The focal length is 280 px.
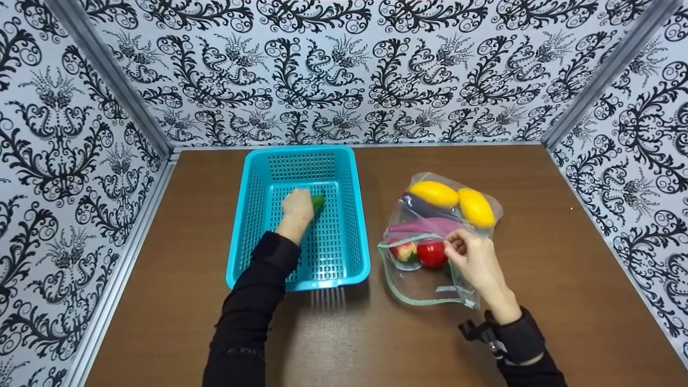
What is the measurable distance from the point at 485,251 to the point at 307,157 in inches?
18.14

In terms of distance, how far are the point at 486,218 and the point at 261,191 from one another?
547 mm

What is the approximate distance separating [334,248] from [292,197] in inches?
6.98

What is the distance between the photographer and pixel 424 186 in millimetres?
707

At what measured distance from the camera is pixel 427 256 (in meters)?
0.61

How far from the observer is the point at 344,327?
0.55 m

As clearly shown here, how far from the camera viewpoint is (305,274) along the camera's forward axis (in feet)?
2.02

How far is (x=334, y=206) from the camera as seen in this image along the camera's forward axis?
0.72 metres

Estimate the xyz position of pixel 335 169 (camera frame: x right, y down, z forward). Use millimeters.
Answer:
(-19, -56, 734)

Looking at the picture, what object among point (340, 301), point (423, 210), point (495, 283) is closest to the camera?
point (495, 283)

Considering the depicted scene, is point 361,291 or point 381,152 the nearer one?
point 361,291

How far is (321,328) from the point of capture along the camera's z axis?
0.55 meters

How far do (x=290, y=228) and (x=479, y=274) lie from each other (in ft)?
1.01

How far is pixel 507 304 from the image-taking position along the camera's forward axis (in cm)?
40.5

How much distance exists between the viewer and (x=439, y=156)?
0.88 metres

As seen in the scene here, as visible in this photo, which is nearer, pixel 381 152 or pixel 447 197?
pixel 447 197

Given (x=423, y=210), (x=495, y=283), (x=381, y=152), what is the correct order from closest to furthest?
(x=495, y=283) → (x=423, y=210) → (x=381, y=152)

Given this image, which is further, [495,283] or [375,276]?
[375,276]

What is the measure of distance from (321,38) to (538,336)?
2.148 ft

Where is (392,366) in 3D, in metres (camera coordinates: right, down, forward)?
(0.091, 0.318, 0.510)

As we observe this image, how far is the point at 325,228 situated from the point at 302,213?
6.86 inches

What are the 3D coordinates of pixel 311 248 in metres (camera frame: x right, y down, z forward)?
(-0.071, 0.133, 0.652)

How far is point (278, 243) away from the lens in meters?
0.45
